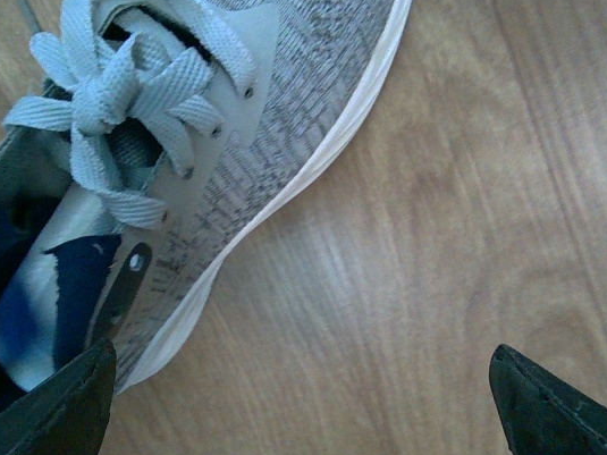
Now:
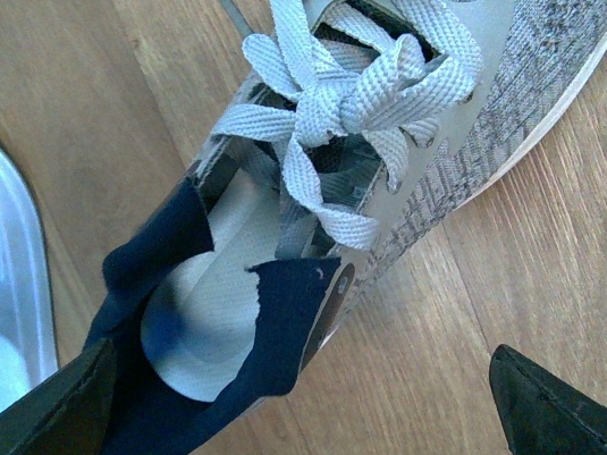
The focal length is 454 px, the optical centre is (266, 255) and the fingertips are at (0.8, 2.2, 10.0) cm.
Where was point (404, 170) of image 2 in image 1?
[189, 158]
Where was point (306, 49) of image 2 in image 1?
[89, 47]
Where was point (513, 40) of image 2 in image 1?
[284, 45]
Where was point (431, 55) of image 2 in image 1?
[205, 56]
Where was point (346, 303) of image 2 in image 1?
[156, 284]
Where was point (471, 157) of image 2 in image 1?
[269, 149]
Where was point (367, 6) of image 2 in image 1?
[156, 12]
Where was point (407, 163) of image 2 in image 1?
[192, 151]
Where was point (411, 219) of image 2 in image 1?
[219, 206]
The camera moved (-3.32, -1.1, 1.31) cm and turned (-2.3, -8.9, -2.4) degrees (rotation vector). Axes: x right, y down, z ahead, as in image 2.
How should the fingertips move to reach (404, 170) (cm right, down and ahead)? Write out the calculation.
In image 1: (189, 158)
Lens distortion: small
Without the rotation = (189, 158) rotated by (2.3, 8.9, 2.4) degrees = (264, 139)
Shift in x = 264 − 404 = -140 px
Pixels from centre = 264 − 266 = -2 px
Depth = (focal length × move right − pixels from centre × move ahead) / shift = (454 × (-3.32) − (-2) × 1.31) / (-140) = (-1507.28 − (-2.62)) / (-140) = -1504.66 / (-140) = 10.7 cm
Right of the camera = (x − centre x) × depth / focal length = (404 − 266) × 10.7 / 454 = 3.3 cm
Down from the camera = (y − centre y) × depth / focal length = (170 − 255) × 10.7 / 454 = -2.0 cm
Offset = (right, down, depth) − fingertips = (3.3, -2.0, 10.7) − (0.8, 2.2, 10.0) = (2.5, -4.2, 0.7) cm
Between the fingers? no
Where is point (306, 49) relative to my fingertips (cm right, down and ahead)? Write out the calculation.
In image 1: (89, 47)
Lens distortion: small
Without the rotation = (89, 47) rotated by (2.3, 8.9, 2.4) degrees = (172, 29)
Shift in x = 172 − 306 = -134 px
Pixels from centre = 172 − 266 = -94 px
Depth = (focal length × move right − pixels from centre × move ahead) / shift = (454 × (-3.32) − (-94) × 1.31) / (-134) = (-1507.28 − (-123.14)) / (-134) = -1384.14 / (-134) = 10.3 cm
Right of the camera = (x − centre x) × depth / focal length = (306 − 266) × 10.3 / 454 = 0.9 cm
Down from the camera = (y − centre y) × depth / focal length = (49 − 255) × 10.3 / 454 = -4.7 cm
Offset = (right, down, depth) − fingertips = (0.9, -4.7, 10.3) − (0.8, 2.2, 10.0) = (0.1, -6.9, 0.3) cm
Between the fingers? no
